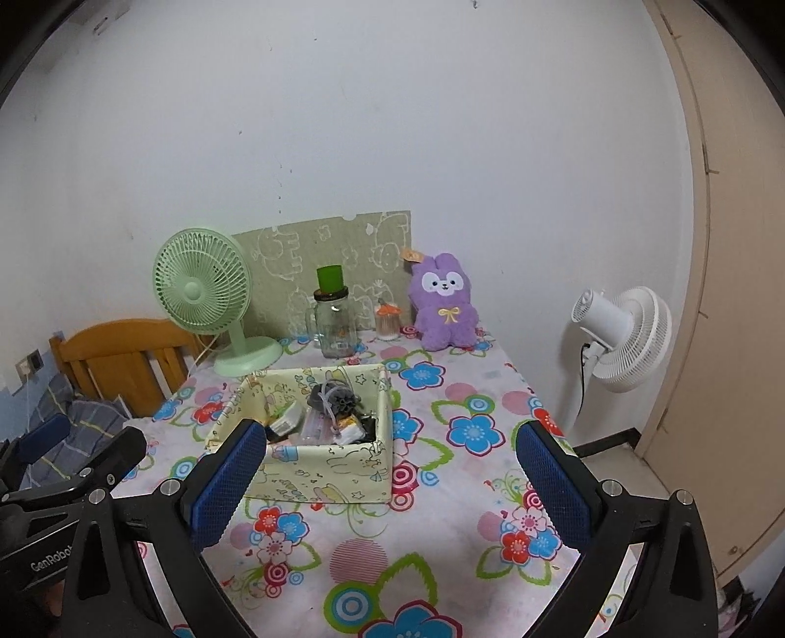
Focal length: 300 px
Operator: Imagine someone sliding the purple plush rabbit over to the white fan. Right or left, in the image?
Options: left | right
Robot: right
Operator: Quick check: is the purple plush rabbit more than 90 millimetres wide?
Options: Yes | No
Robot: Yes
